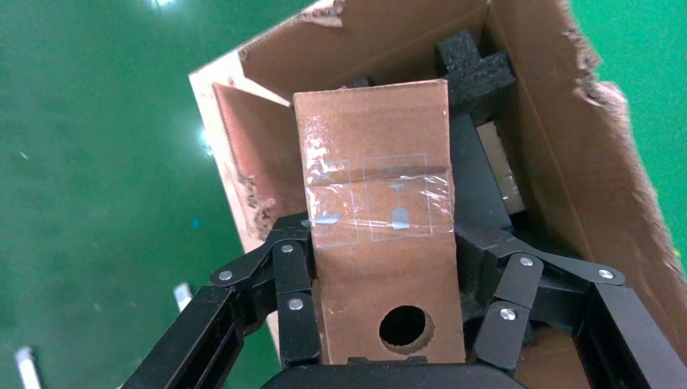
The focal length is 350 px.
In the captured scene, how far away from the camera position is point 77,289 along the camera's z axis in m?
0.66

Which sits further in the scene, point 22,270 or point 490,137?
point 22,270

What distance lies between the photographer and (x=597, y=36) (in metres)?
0.41

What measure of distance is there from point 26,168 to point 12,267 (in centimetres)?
20.8

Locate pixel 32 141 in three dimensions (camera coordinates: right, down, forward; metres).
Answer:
(-0.577, -0.107, 0.647)

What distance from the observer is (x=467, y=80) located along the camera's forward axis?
0.35m

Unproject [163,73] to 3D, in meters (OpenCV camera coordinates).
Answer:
(-0.289, -0.200, 0.558)

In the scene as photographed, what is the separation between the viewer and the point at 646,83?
0.41m

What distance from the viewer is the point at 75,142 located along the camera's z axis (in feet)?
2.03

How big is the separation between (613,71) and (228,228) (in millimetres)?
564

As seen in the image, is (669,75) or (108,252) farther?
(108,252)

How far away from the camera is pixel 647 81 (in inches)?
15.99

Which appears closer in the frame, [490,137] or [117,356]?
[490,137]

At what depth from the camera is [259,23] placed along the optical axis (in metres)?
0.51

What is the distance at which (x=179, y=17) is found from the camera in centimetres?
54.1

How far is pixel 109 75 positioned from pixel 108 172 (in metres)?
0.16

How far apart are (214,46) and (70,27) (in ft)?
0.94

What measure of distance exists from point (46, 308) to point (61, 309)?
0.04 m

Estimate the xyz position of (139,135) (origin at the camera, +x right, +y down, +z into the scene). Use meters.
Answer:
(-0.340, -0.105, 0.583)

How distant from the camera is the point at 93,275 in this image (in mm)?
645

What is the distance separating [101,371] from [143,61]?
0.58m
